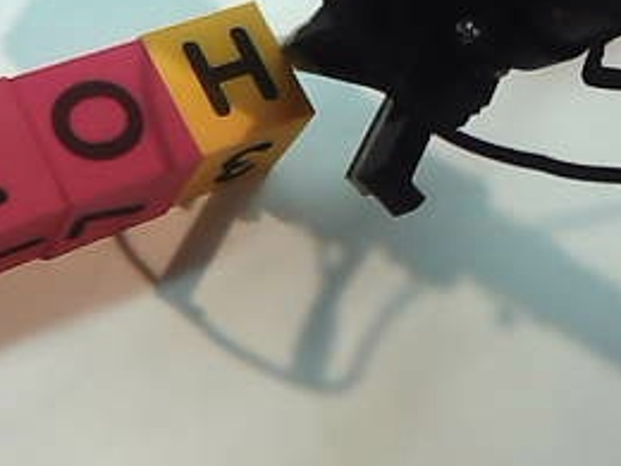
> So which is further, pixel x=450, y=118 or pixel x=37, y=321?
Pixel x=37, y=321
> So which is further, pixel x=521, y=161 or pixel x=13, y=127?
Pixel x=521, y=161
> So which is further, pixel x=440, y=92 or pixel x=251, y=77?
Pixel x=251, y=77
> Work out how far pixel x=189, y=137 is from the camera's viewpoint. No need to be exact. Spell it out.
Three hundred forty-seven millimetres
